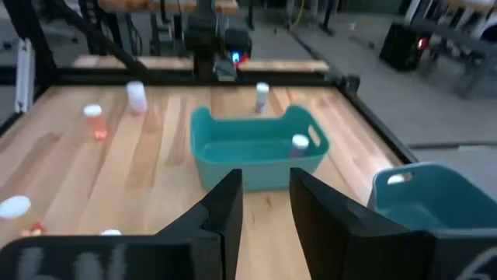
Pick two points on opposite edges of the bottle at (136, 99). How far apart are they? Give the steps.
Real span ≈ 6.7 cm
Edge pixels: (134, 81), (139, 114)
Span in the image = √((139 - 134)² + (114 - 81)²) = 33 px
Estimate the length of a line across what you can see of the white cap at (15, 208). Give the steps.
Real span ≈ 2.4 cm
Edge pixels: (15, 196), (15, 218)
Span in the image = 218 - 196 = 22 px
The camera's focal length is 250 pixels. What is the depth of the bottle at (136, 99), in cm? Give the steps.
Distance from the camera = focal length · real span / span in the image = 250 · 6.7 / 33 = 50.8 cm
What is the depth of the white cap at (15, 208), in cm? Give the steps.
Distance from the camera = focal length · real span / span in the image = 250 · 2.4 / 22 = 27.3 cm
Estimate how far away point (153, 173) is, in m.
0.401
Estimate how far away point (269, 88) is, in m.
0.664
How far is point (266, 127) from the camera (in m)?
0.466
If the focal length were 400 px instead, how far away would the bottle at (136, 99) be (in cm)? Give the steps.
Distance from the camera = focal length · real span / span in the image = 400 · 6.7 / 33 = 81.2 cm
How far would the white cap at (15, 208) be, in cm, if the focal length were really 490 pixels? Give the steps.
Distance from the camera = focal length · real span / span in the image = 490 · 2.4 / 22 = 53.5 cm
